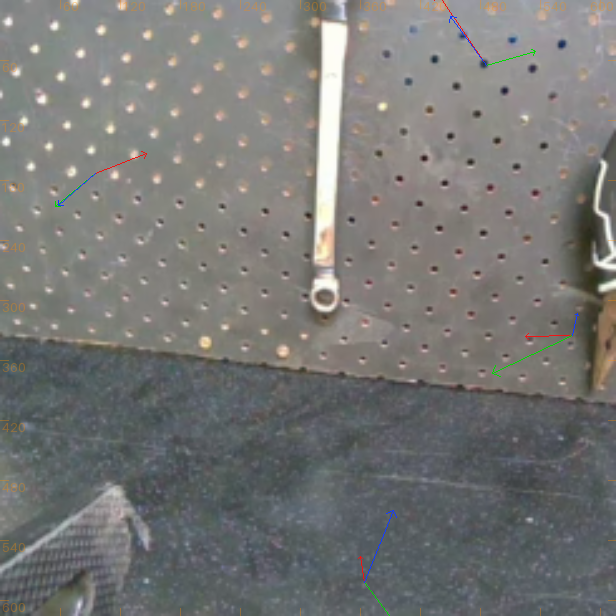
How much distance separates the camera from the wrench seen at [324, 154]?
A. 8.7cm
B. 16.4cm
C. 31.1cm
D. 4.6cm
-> C
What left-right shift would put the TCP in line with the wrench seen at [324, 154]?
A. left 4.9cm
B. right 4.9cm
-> A
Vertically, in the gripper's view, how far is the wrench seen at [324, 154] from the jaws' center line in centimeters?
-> up 1.3cm
